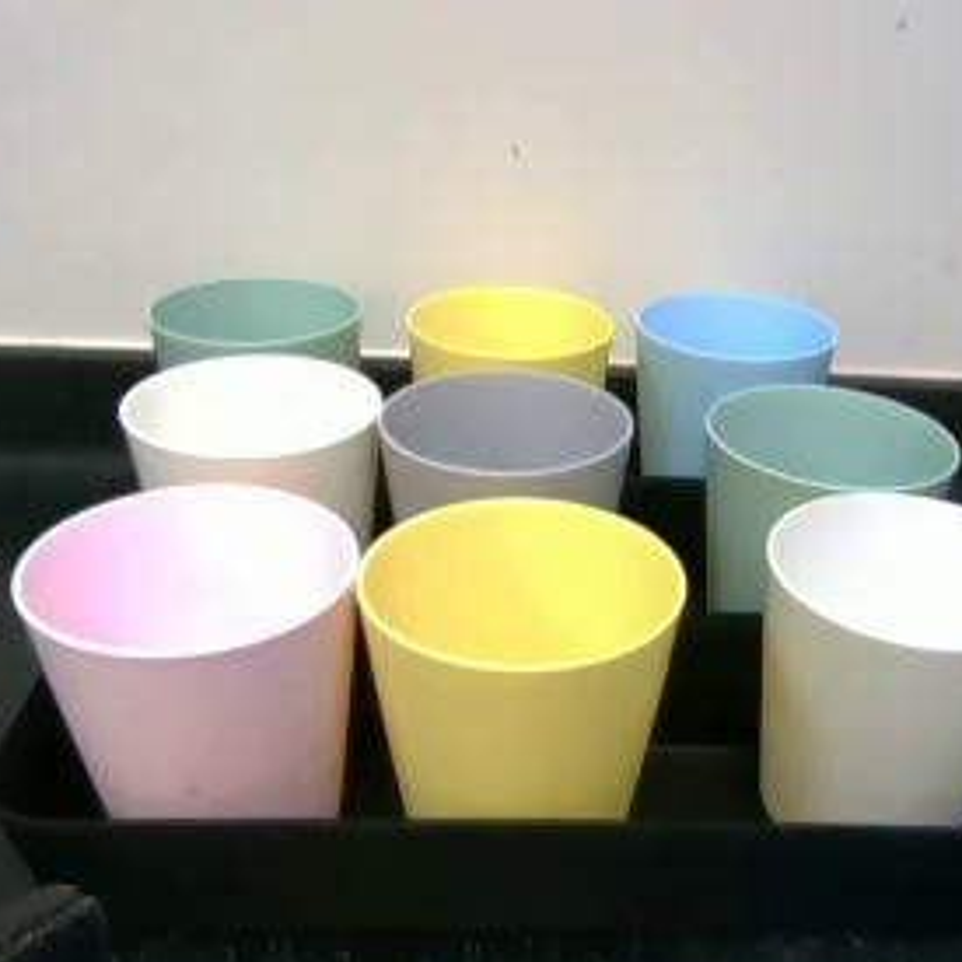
Do you know how wide the yellow cup at [519, 589] is? Use centimeters.

roughly 6.3 cm

what is distance of the shallow black tray at [690, 869] to the camera
Use centimeters.

roughly 26.9 cm

Quick check: width of the pink cup at [183, 589]? Use centimeters.

roughly 6.5 cm

depth of the yellow cup at [519, 589]
Use centimeters.

roughly 29.3 cm

